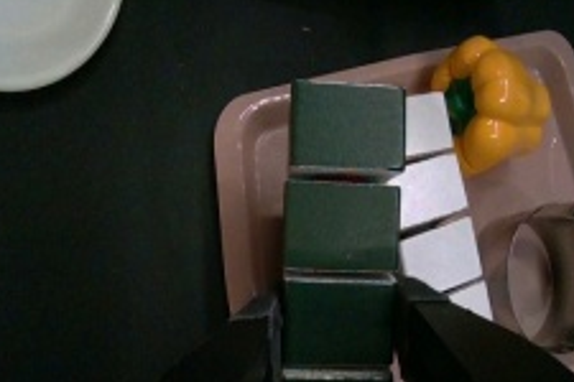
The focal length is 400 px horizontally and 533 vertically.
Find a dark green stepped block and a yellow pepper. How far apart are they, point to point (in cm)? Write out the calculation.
Dark green stepped block: pixel (335, 128), depth ≈ 11.9 cm
Yellow pepper: pixel (498, 110), depth ≈ 16.6 cm
Gap across the image ≈ 7.2 cm
Depth gap = 16.6 - 11.9 = 4.7 cm
Distance = √(gap across the image² + depth gap²) = √(7.2² + 4.7²) = 8.6 cm
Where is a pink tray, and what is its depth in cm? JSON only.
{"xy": [251, 143], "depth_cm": 18.4}
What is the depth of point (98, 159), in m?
0.175
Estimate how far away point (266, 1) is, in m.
0.198
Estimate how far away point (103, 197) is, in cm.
17.4
